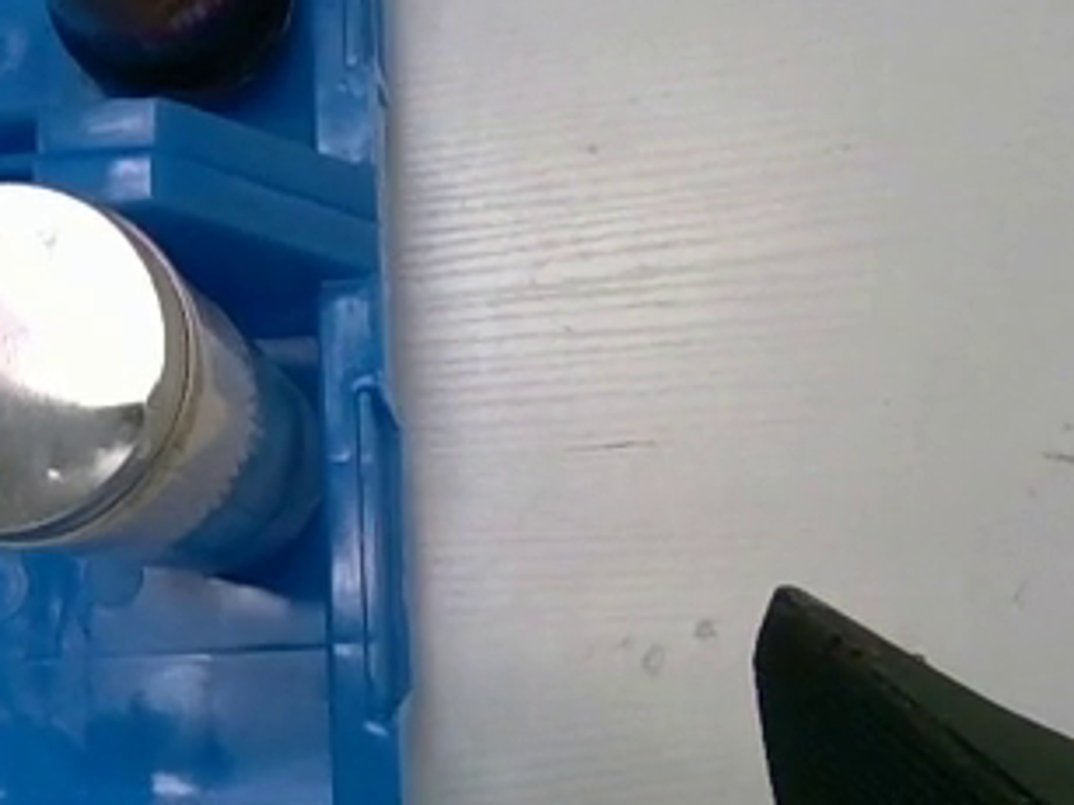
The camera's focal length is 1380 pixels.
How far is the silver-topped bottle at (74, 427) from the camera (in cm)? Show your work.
Actual span ~ 5.4 cm
Opposite edges: (57, 547), (105, 214)
Span in pixels = sqrt((105 - 57)**2 + (547 - 214)**2) = 336 px
Distance = focal length * actual span / span in pixels = 1380 * 5.4 / 336 = 22.2 cm
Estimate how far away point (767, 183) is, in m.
0.363
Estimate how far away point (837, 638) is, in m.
0.128
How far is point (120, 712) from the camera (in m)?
0.360
